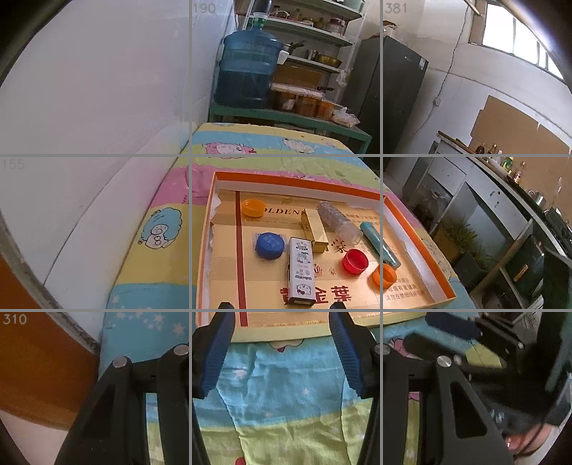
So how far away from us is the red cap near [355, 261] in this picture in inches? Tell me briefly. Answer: About 10.1 in.
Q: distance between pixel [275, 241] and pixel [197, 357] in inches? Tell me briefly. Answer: Around 6.7 in.
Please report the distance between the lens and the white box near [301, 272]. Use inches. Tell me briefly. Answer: Its depth is about 8.5 in.
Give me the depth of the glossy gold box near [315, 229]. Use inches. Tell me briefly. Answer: Around 10.1 in.
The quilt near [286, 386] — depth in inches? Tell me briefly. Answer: It's about 5.8 in away.
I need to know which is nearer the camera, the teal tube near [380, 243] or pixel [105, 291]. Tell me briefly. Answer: Going with pixel [105, 291].
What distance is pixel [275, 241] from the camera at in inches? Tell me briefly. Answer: The depth is 9.2 in.
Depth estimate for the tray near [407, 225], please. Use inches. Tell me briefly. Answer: Approximately 12.4 in.
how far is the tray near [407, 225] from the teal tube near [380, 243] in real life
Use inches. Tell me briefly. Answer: Around 3.2 in, point to point.
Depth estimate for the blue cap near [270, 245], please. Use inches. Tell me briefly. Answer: It's roughly 9.0 in from the lens.
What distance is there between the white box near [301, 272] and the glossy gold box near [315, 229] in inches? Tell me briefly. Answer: Looks like 2.5 in.
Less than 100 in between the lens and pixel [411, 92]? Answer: yep
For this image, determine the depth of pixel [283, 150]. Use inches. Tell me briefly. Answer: Maybe 19.7 in.
